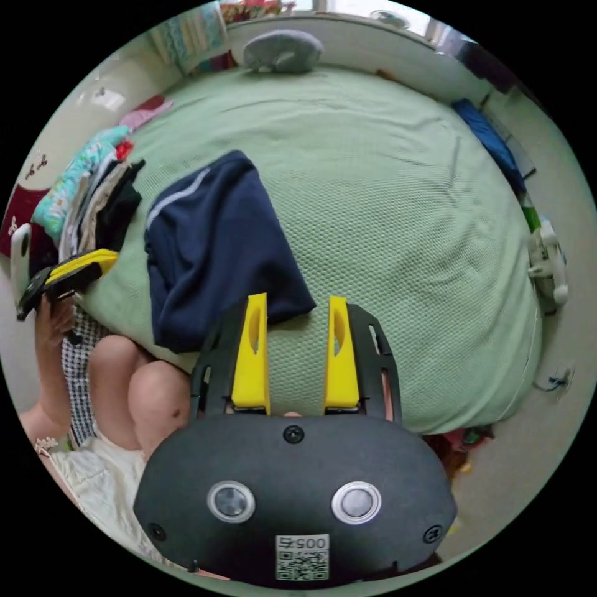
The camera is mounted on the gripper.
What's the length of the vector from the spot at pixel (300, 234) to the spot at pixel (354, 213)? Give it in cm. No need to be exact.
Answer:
About 11 centimeters.
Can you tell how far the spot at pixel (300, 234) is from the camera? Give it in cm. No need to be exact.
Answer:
Somewhere near 29 centimeters.
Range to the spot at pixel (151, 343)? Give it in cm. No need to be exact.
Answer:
It's roughly 30 centimeters from the lens.
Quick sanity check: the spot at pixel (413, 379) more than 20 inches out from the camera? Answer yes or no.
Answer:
No
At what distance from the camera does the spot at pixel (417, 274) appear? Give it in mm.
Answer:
Somewhere near 272 millimeters.
